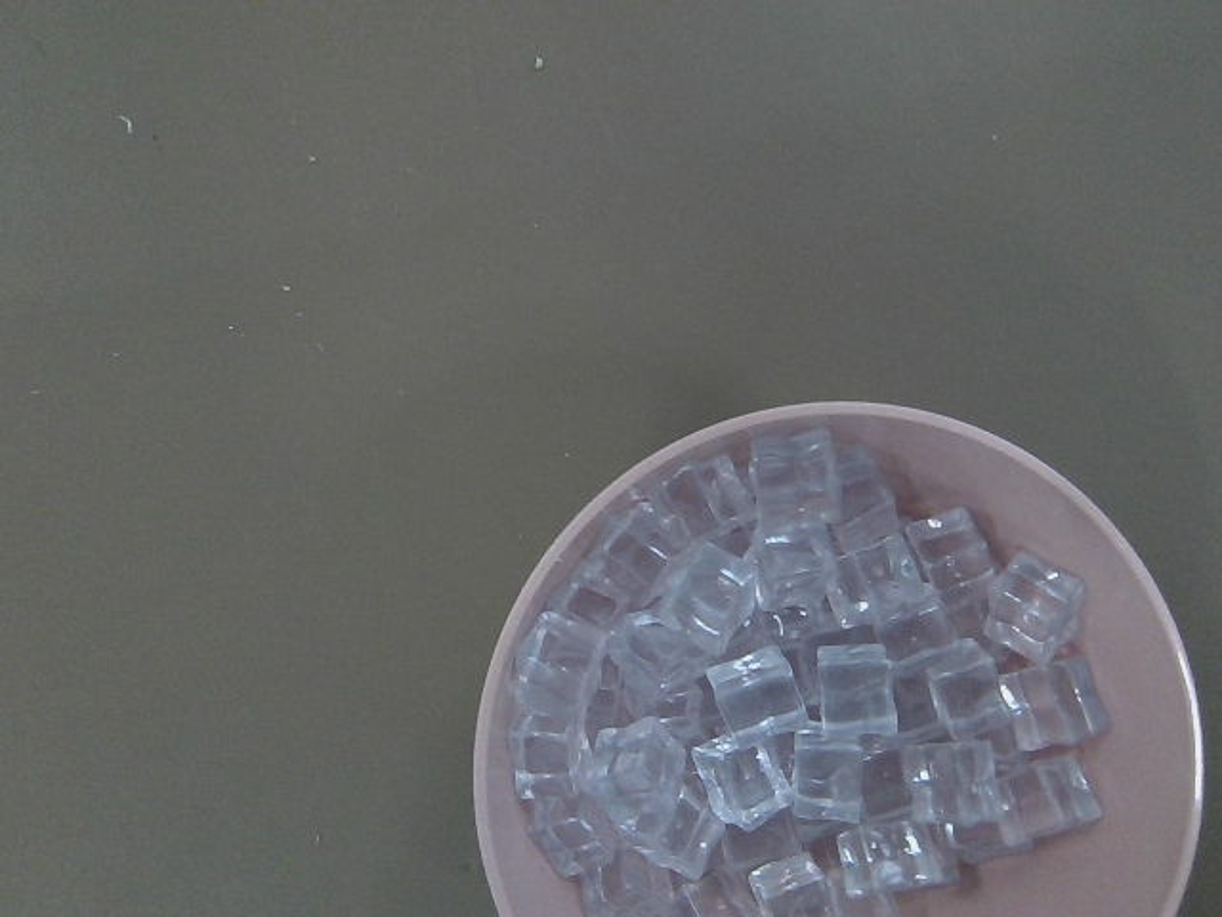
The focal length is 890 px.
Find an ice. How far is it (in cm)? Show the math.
Pixel: (1037, 600)
Edge pixels: (1013, 649), (1055, 567)
Span in the image = sqrt((1055 - 1013)^2 + (649 - 567)^2) = 92 px
Real span: about 2.9 cm
Depth = focal length * real span / span in the image = 890 * 2.9 / 92 = 28.1 cm
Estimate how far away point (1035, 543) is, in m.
0.27
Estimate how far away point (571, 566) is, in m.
0.25
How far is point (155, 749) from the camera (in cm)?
32.4
